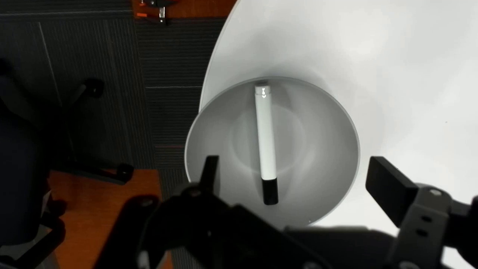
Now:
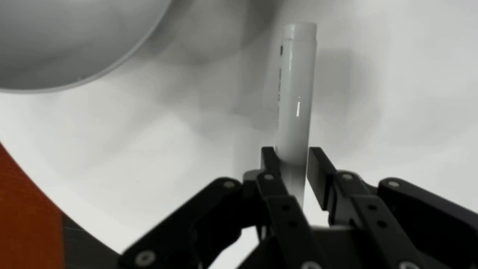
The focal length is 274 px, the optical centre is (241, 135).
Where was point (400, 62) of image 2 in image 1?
[451, 162]
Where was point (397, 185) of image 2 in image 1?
on the gripper
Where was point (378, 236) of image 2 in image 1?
on the gripper
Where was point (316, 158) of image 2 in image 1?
on the gripper
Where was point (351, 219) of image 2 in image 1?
on the gripper
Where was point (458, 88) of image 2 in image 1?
out of view
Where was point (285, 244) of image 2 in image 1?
on the gripper
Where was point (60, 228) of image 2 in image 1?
out of view
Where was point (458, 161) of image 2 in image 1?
out of view
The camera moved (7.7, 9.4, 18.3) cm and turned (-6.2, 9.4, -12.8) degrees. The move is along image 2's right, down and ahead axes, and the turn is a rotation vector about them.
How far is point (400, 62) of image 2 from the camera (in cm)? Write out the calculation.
Same point in image 1: (451, 162)
Lens distortion: small
Corrected for the turn = (451, 162) rotated by (6.2, -9.4, 12.8) degrees = (379, 167)
Shift in y = 167 − 62 = 105 px
Pixels from centre = 167 − 135 = 32 px
Depth = (focal length × move down − pixels from centre × move ahead) / shift = (274 × 9.4 − 32 × 18.3) / 105 = (2575.6 − 585.6) / 105 = 1990 / 105 = 19.0 cm
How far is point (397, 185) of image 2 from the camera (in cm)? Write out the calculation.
Same point in image 1: it moves with the camera, so can't triangulate
Depth by eye ≈ 11.8 cm
